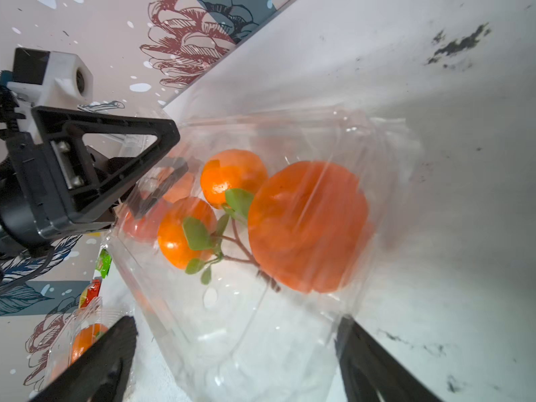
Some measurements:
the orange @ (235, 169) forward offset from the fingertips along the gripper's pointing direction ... 11.3 cm
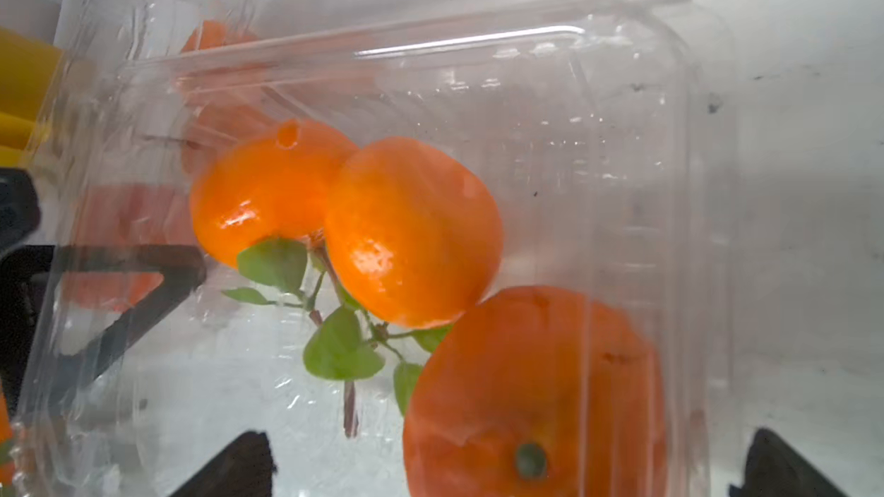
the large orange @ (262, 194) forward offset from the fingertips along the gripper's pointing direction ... 8.8 cm
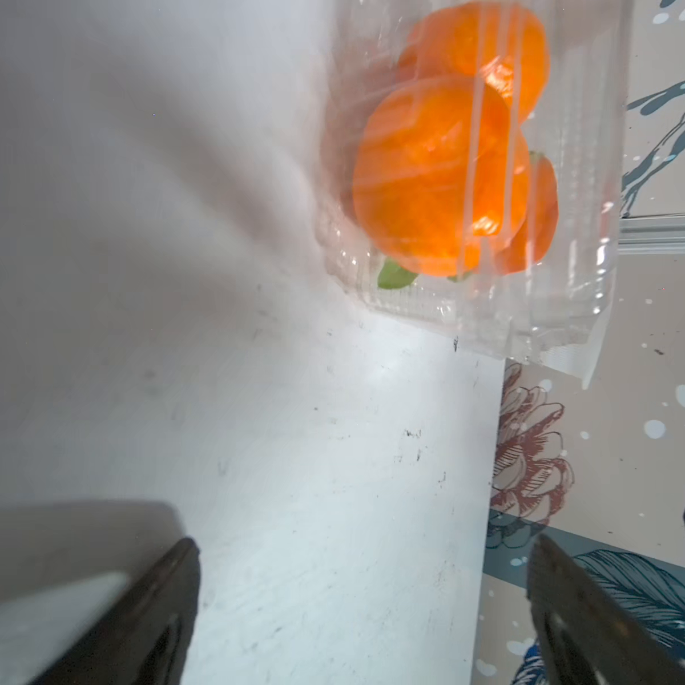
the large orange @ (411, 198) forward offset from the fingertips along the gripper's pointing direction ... 6.8 cm
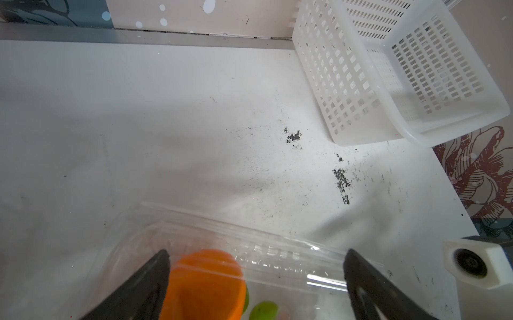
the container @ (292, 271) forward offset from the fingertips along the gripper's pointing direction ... 5.5 cm
